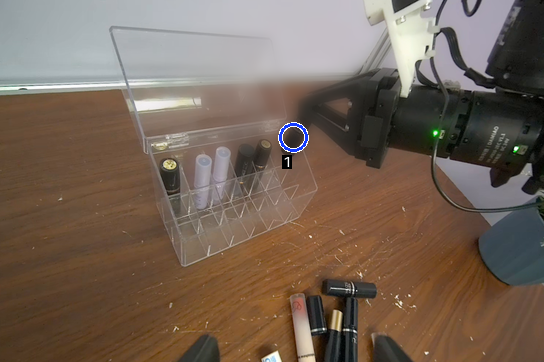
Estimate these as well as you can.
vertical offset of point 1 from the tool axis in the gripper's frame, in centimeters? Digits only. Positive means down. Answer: -2
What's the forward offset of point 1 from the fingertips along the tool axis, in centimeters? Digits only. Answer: 23
